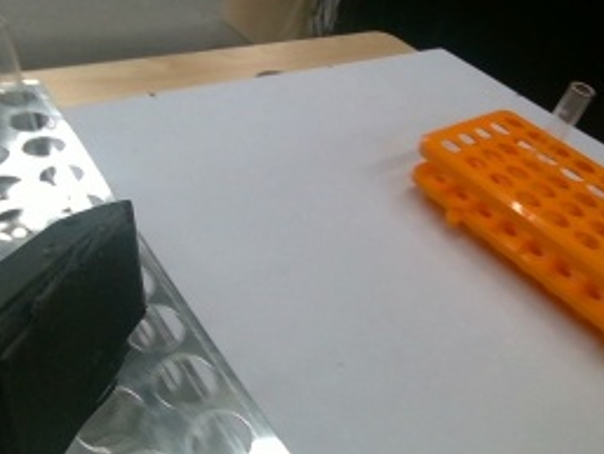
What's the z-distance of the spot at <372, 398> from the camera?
25.7cm or so.
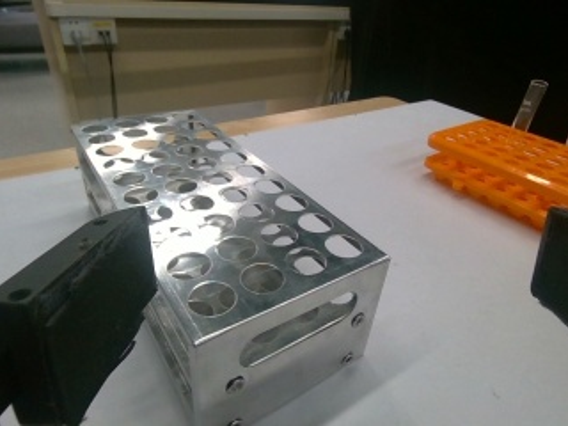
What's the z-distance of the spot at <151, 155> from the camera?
26.6cm or so.
